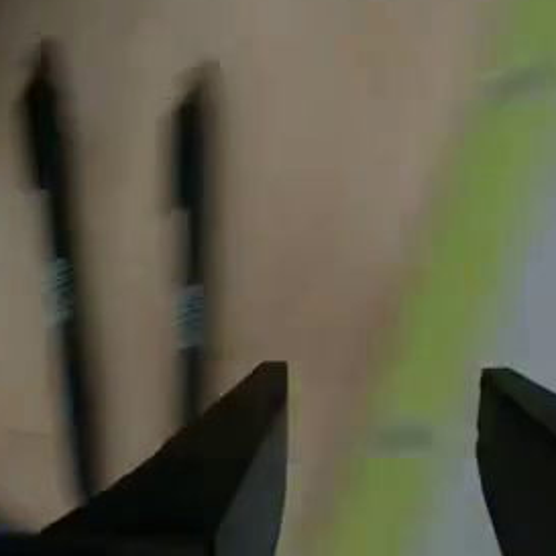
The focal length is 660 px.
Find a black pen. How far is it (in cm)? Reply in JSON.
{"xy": [41, 115], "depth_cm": 20.0}
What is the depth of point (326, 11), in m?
0.198
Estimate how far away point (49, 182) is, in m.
0.201
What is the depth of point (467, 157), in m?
0.201
